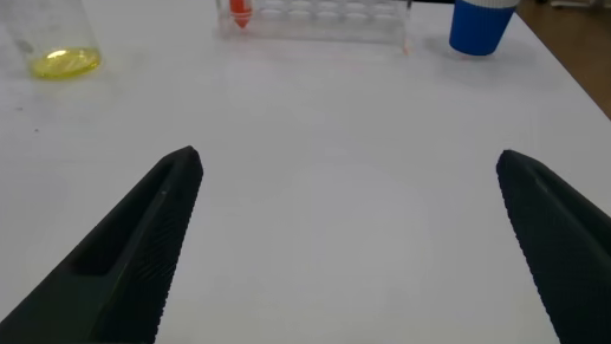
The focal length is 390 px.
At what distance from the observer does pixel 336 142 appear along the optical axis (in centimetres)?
35.4

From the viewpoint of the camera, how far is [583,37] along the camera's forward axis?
7.369 ft

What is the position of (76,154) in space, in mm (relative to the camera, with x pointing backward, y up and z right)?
(-340, 15, -199)

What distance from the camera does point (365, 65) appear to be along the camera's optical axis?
46.1 centimetres

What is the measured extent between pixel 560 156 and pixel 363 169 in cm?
18.6

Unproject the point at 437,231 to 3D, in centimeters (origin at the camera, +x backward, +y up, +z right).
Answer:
(-28.1, -4.4, 9.9)

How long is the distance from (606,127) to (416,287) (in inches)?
11.47

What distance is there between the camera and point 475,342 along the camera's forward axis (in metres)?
0.222

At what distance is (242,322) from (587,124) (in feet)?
1.260

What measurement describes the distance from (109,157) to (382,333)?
265 mm

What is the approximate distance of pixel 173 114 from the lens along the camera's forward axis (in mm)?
385

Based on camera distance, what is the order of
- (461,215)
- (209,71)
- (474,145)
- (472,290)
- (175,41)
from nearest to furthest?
(472,290)
(461,215)
(474,145)
(209,71)
(175,41)

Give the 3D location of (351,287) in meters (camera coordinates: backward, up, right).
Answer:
(-0.247, -0.075, 0.030)

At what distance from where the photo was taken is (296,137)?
0.360m

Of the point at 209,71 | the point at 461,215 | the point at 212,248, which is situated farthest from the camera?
the point at 209,71

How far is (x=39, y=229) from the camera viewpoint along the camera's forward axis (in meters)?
0.279

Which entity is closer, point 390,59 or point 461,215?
point 461,215

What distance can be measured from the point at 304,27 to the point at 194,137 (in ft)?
0.820

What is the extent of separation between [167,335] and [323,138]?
208 mm

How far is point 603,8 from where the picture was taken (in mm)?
2594

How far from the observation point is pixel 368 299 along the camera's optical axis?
24.2 centimetres

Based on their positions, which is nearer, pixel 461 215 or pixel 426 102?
pixel 461 215

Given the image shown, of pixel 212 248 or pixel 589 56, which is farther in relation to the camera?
pixel 589 56
